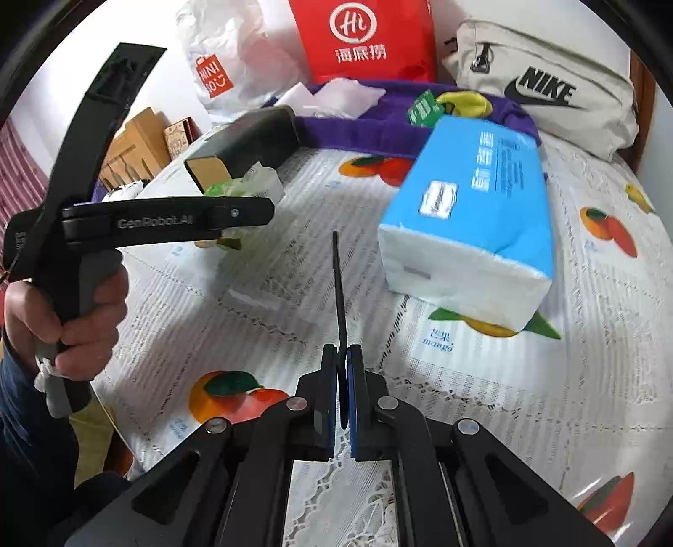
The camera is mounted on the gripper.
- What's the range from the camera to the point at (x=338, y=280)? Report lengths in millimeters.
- 161mm
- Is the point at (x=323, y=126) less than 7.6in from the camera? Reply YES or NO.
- NO
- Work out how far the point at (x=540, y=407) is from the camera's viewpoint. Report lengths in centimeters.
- 9.7cm
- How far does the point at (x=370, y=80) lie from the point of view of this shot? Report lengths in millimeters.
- 344mm
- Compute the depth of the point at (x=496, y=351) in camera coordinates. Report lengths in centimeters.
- 12.2cm
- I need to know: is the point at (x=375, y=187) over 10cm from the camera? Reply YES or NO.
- YES
